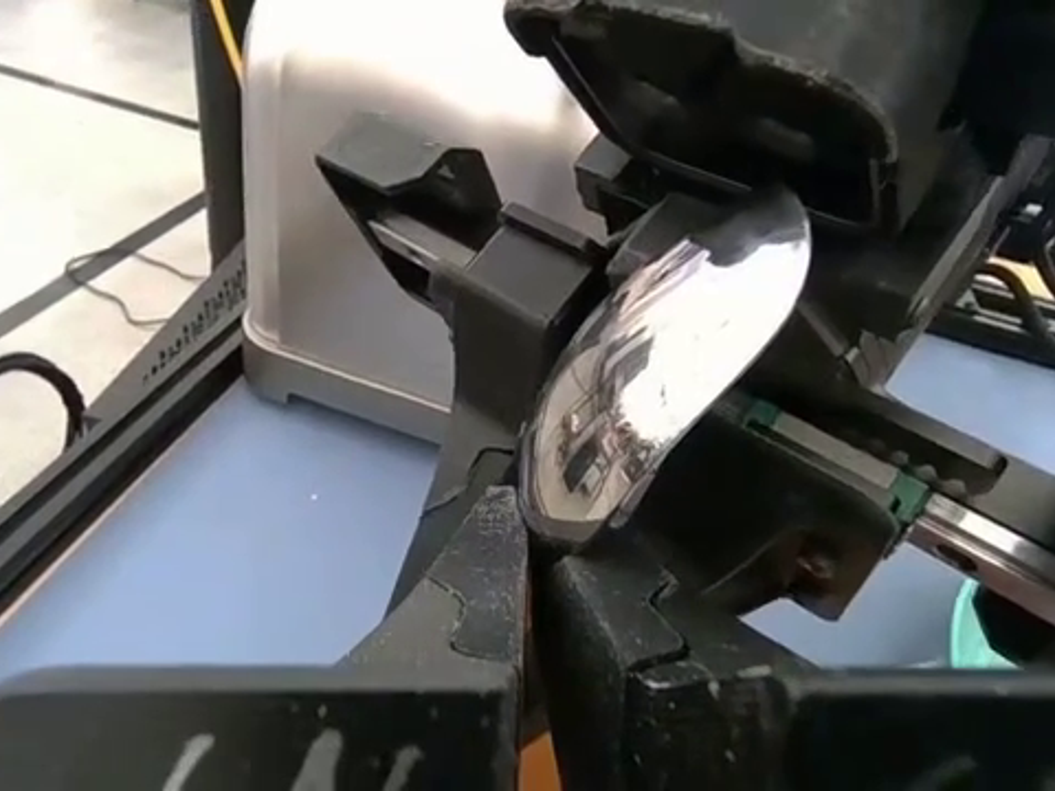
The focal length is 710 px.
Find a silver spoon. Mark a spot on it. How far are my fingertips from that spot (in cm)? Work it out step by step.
Where the fingertips would meet: pixel (533, 527), depth ~ 11.0 cm
Silver spoon: pixel (660, 363), depth ~ 8.8 cm
Ahead = object depth - fingertip depth = 8.8 - 11.0 = -2.2 cm
Right of the fingertips ~ 1.4 cm
Down from the fingertips ~ -2.4 cm
Straight-line distance = sqrt(ahead**2 + right**2 + down**2) = sqrt((-2.2)**2 + 1.4**2 + (-2.4)**2) = 3.5 cm
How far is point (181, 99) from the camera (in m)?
2.827
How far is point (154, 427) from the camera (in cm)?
29.9
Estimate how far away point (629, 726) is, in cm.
6.2
